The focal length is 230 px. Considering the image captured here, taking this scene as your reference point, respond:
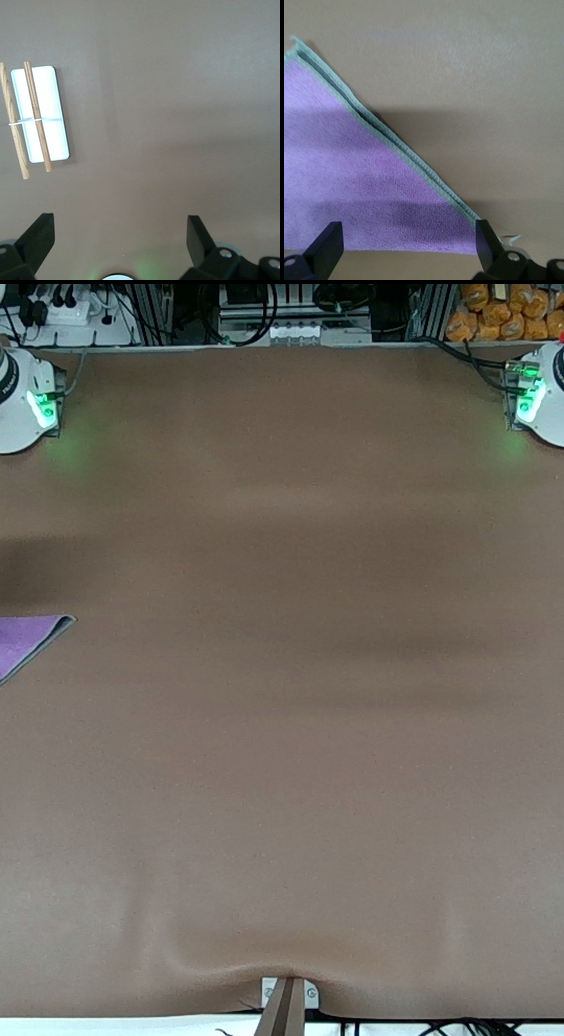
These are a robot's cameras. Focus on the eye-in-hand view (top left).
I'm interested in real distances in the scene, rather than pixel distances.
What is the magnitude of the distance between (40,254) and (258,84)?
2.092 ft

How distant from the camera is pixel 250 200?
2.206 feet

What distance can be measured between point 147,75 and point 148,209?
0.373 m

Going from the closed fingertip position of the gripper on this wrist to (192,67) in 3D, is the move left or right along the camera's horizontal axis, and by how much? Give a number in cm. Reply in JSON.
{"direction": "right", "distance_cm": 14.8}

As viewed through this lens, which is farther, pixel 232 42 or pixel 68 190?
pixel 68 190

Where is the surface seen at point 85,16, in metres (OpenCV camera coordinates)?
(-0.131, -0.296, 0.540)

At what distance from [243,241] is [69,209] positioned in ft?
1.779

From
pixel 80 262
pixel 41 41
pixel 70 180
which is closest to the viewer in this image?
pixel 41 41

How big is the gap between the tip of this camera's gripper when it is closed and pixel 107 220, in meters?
0.530

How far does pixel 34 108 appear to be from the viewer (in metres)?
0.475

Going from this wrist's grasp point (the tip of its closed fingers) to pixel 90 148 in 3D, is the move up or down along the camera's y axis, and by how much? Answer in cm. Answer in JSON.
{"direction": "up", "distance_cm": 4.3}

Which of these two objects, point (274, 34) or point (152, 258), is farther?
point (152, 258)

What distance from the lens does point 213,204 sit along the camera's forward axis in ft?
2.190

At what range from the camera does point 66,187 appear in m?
0.628

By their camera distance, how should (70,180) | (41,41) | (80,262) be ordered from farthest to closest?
(80,262), (70,180), (41,41)

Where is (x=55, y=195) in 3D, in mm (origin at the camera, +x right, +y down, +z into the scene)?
(-239, 158, 631)

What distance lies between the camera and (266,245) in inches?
27.95

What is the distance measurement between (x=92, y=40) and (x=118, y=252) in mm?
607

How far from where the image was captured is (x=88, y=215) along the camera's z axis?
65.0cm

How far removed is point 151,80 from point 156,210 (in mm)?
368

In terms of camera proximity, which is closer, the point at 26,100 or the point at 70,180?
the point at 26,100

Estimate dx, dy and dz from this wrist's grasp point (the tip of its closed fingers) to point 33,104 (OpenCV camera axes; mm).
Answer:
(-213, -139, 310)

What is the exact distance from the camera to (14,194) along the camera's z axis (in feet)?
2.045

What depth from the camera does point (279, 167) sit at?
25.82 inches

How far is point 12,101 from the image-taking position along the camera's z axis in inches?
17.62

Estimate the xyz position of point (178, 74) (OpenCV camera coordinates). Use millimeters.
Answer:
(99, -168, 583)

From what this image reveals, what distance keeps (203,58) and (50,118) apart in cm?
42.1
